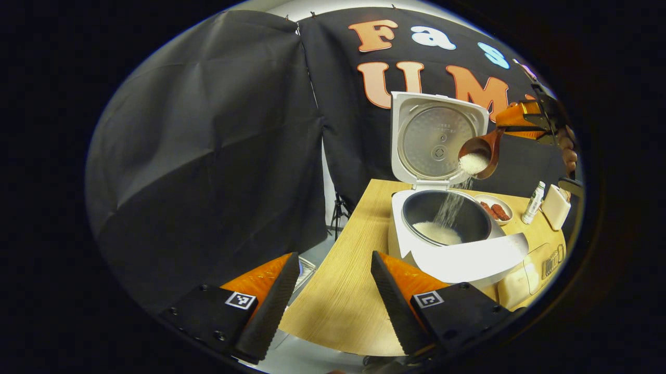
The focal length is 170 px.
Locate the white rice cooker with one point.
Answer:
(458, 257)

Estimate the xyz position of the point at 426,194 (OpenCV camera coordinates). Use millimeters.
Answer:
(224, 7, 363)

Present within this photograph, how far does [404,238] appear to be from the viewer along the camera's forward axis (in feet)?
0.842

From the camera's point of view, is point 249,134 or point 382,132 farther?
point 382,132

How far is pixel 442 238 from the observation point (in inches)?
13.75

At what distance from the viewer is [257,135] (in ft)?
1.740

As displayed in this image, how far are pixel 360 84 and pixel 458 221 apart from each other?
83.9cm

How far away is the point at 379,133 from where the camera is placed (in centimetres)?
81.8

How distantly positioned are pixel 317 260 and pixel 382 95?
1258 mm

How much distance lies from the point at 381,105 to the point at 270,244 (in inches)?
37.18

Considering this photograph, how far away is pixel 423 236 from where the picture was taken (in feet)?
0.806

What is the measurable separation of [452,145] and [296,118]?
26.43 inches

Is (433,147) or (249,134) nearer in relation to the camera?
(433,147)

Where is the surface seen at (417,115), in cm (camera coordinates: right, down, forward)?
(17.0, -17.8, 28.0)

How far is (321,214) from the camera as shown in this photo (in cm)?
120.3

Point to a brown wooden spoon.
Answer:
(479, 154)

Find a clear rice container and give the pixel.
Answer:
(525, 270)

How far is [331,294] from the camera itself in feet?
0.977

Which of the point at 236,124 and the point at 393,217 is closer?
the point at 393,217

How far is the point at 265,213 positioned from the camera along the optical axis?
65.3 centimetres
